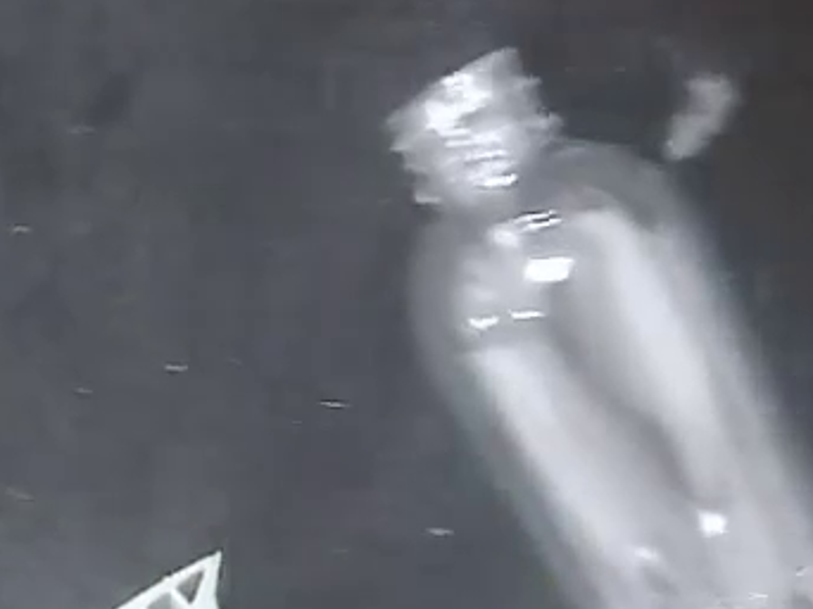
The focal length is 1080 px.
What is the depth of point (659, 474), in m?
0.186
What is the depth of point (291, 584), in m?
0.196
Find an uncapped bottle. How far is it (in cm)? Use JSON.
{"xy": [628, 476], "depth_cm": 18.7}
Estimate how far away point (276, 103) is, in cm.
16.8
